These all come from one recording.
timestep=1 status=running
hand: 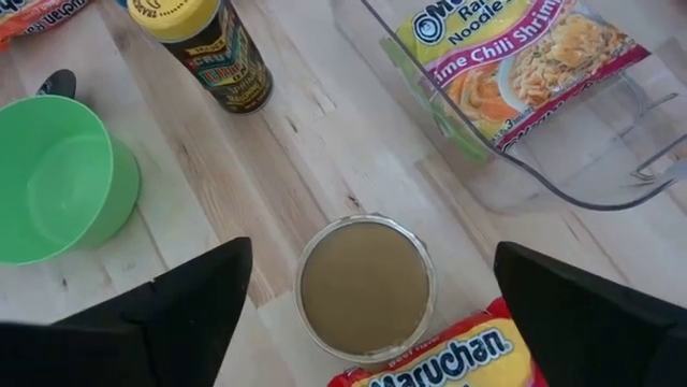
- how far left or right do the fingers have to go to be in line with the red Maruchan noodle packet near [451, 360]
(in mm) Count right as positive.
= 48
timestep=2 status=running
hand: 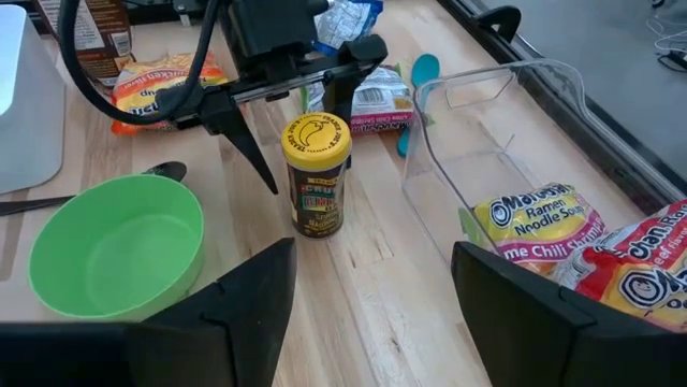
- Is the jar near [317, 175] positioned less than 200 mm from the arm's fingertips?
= yes
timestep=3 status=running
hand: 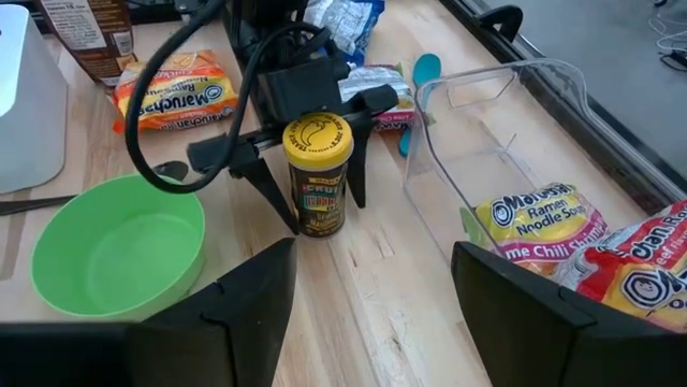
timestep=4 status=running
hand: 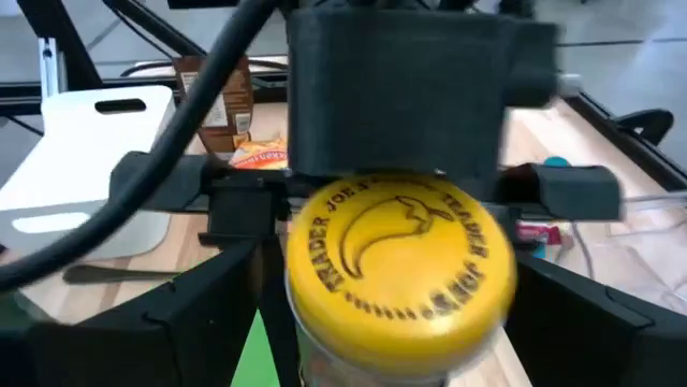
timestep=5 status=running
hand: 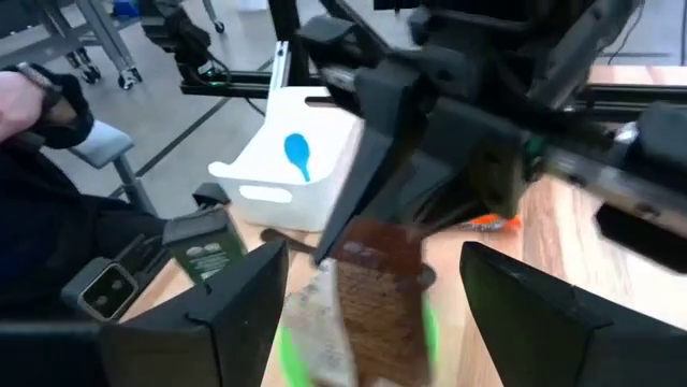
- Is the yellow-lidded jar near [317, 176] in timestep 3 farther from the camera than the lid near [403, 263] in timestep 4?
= yes
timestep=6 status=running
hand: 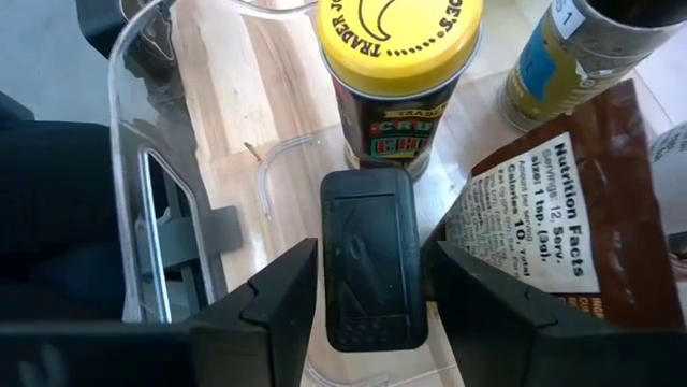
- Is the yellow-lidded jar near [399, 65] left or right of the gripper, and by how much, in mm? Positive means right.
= 5
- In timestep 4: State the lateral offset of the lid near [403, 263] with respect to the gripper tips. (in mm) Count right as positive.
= 2
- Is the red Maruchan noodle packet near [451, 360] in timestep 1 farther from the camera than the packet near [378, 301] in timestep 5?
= yes
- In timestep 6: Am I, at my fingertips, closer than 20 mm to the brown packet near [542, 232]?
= no
